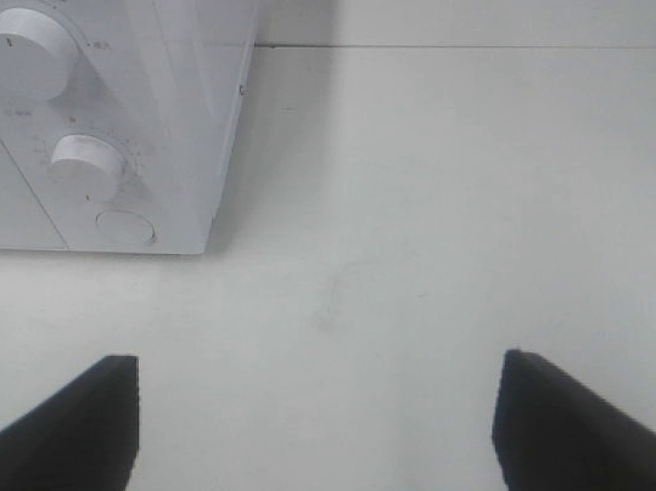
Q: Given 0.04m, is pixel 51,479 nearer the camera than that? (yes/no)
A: No.
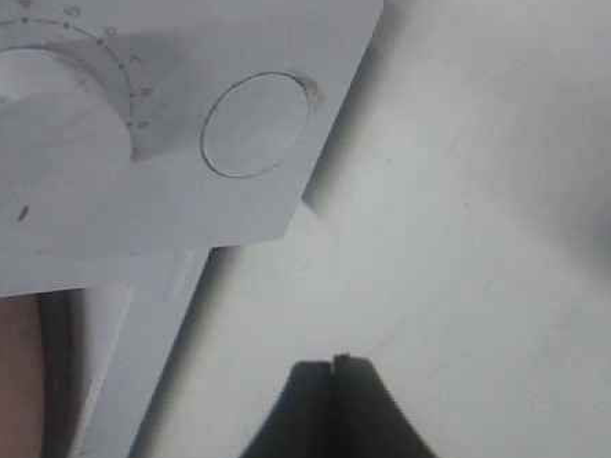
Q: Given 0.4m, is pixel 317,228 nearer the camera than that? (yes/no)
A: Yes.
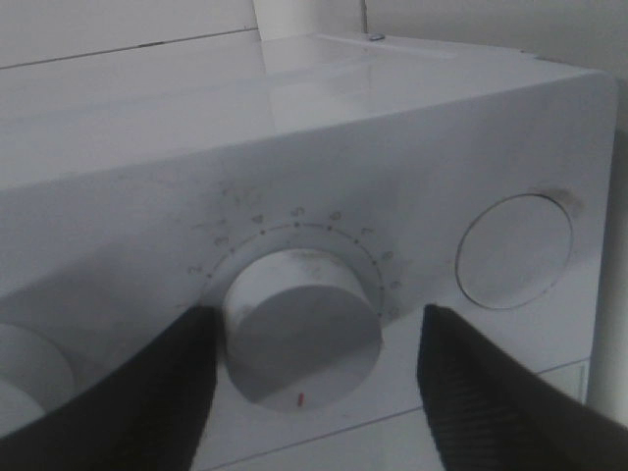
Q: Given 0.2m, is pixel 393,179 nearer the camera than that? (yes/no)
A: Yes.
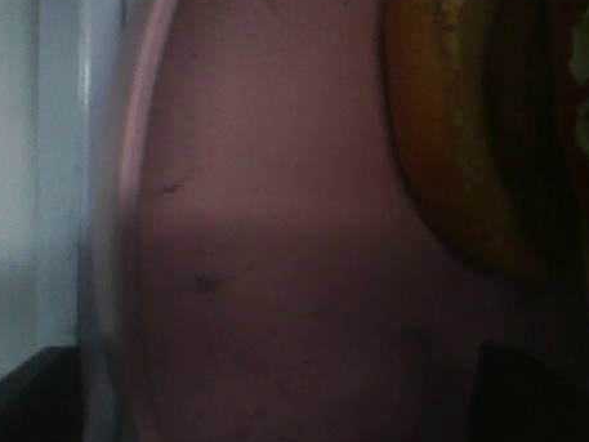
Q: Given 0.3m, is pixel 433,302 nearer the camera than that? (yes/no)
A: Yes.
